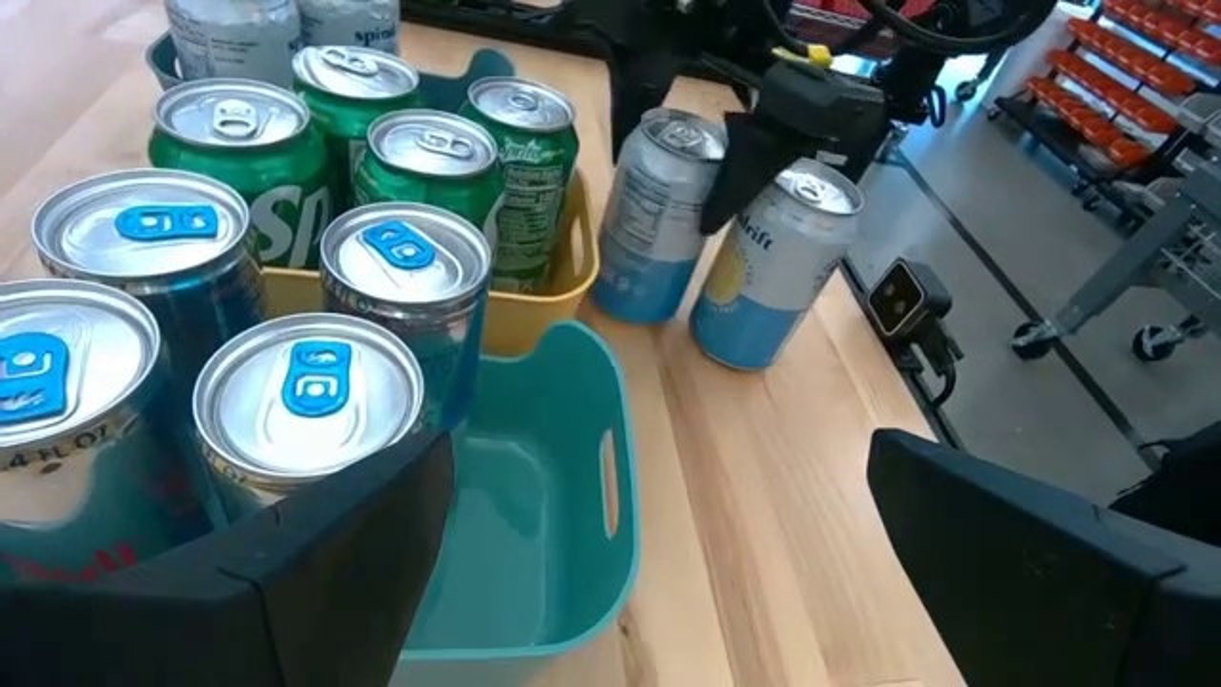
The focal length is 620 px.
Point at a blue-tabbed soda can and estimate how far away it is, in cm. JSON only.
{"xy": [790, 235], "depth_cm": 32.8}
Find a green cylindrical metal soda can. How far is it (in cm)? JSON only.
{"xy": [353, 84], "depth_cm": 29.1}
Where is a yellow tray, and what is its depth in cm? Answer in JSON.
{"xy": [523, 313], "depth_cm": 29.1}
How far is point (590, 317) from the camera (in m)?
0.408
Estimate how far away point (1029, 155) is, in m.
3.838
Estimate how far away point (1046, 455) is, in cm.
189.9
